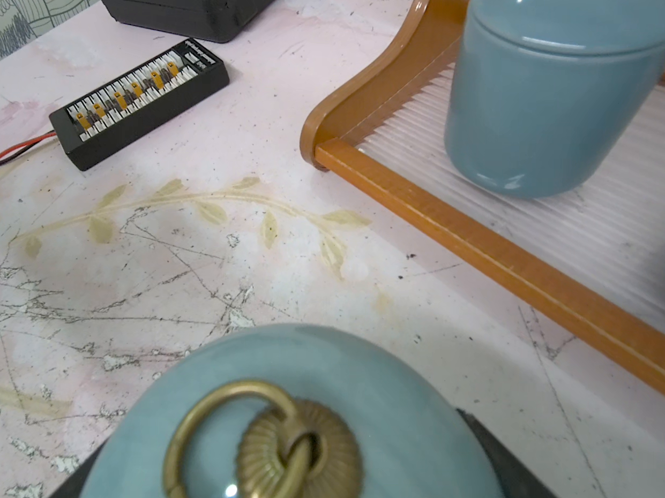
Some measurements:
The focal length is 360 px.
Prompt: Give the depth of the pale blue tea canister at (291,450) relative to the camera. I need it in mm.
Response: Approximately 58 millimetres.

